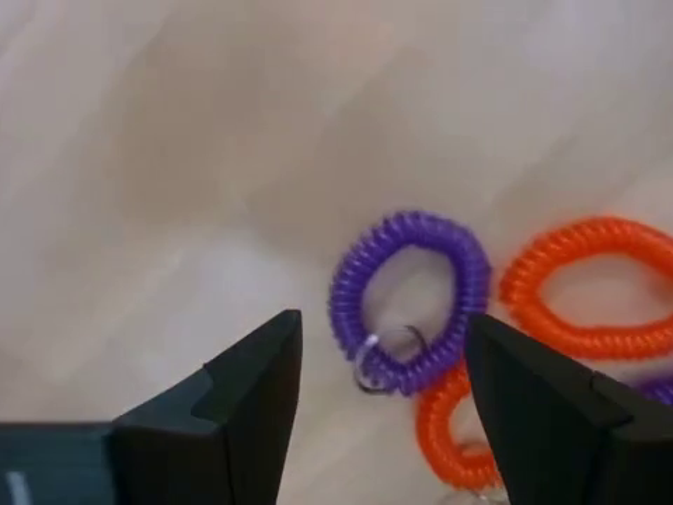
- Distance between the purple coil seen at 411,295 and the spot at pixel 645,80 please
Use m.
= 0.086
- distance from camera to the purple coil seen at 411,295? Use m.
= 0.141
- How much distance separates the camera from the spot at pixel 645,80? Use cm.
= 11.7
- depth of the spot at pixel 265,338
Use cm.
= 8.7
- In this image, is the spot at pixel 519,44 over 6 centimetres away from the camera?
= Yes.
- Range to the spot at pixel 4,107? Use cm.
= 13.0
